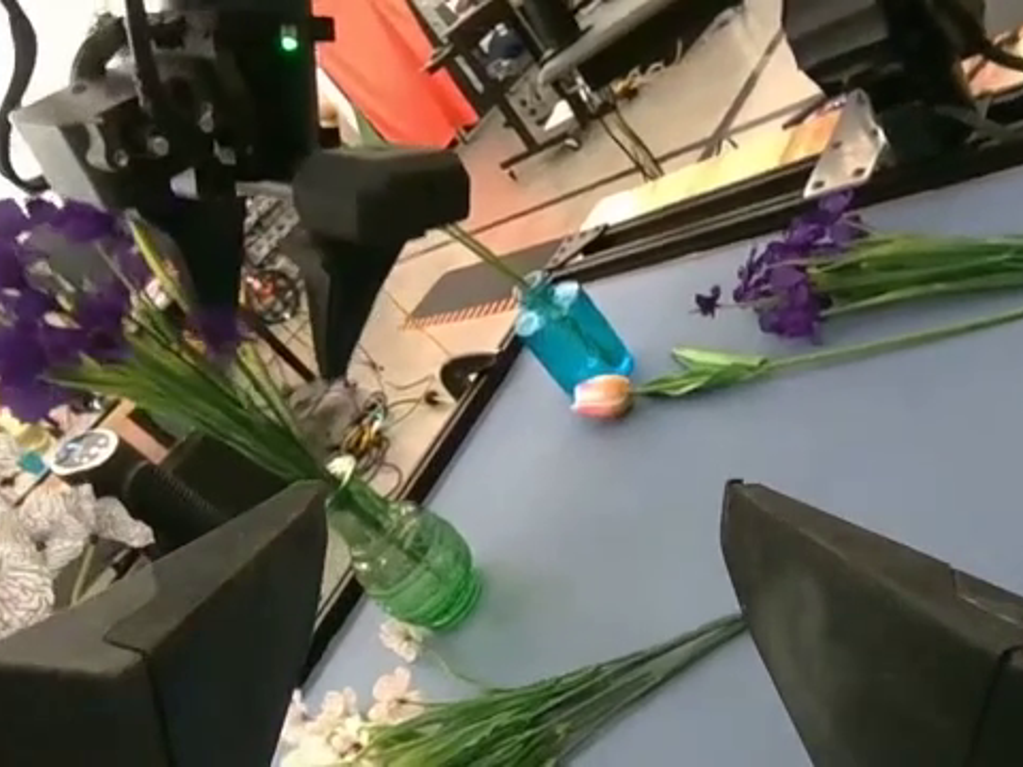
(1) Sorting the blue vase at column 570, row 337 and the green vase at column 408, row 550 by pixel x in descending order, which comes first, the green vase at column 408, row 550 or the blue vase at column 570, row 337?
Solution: The blue vase.
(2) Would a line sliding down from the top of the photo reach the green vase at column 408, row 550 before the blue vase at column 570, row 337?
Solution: No.
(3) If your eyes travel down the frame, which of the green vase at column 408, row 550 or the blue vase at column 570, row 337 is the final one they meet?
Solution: The green vase.
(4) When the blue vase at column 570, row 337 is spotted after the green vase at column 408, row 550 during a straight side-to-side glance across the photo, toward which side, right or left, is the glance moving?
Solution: Right.
